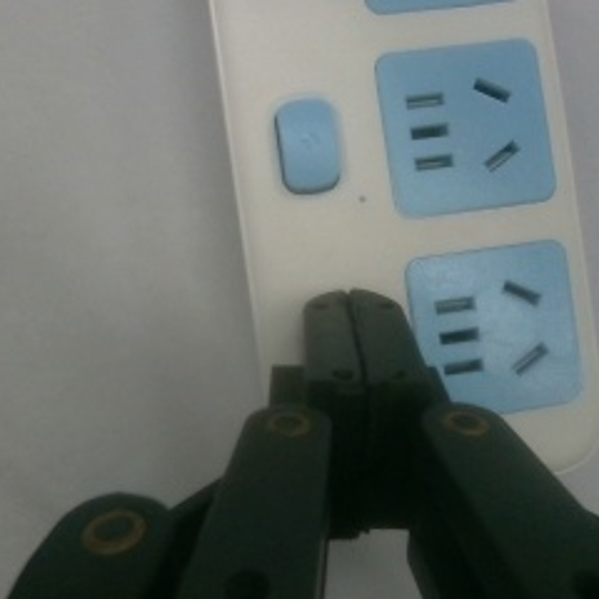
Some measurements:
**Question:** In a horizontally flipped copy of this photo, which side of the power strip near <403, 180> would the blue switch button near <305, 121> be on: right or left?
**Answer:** Right

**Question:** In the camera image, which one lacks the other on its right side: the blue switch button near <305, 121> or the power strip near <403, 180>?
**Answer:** The power strip

